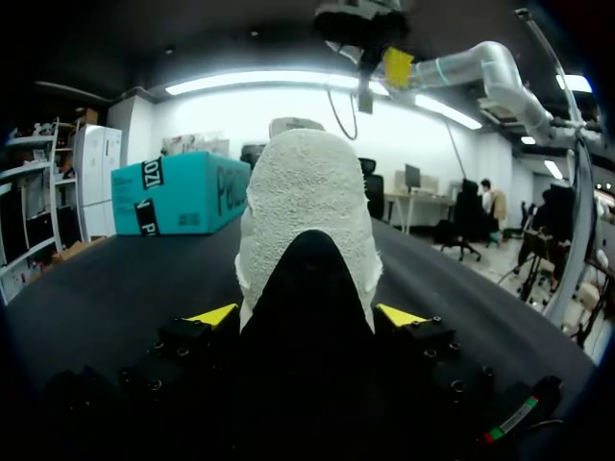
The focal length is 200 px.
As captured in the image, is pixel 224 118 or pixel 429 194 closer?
pixel 224 118

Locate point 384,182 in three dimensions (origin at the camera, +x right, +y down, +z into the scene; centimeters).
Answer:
(126.1, -89.4, 314.7)

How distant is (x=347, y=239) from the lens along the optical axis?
94mm

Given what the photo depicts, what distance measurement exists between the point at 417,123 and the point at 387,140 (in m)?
0.81

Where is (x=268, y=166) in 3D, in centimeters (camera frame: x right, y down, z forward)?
(-2.0, -3.4, 9.4)

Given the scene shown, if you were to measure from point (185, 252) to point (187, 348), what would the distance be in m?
0.25

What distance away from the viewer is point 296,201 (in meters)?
0.09

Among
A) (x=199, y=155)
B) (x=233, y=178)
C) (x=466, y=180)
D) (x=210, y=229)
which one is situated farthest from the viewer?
(x=466, y=180)

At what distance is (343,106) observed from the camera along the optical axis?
2769 millimetres

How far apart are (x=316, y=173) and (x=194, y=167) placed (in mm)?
318

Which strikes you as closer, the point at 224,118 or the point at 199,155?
the point at 199,155

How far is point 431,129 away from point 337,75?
6.907 ft

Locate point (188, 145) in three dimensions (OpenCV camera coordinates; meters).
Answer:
(-1.981, -1.499, 2.672)

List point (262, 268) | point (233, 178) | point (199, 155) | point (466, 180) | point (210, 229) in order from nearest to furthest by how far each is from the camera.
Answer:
point (262, 268) → point (199, 155) → point (210, 229) → point (233, 178) → point (466, 180)

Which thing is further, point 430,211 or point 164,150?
point 430,211

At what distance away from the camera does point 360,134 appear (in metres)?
2.92

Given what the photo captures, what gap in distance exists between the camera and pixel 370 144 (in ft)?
9.73

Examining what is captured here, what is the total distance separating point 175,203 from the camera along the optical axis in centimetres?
32.4

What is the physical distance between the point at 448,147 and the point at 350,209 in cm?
443.0

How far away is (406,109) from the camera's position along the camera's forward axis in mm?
2843

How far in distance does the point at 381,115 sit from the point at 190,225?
139.63 inches

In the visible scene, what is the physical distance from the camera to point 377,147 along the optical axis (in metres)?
2.99

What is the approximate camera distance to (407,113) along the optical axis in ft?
9.40
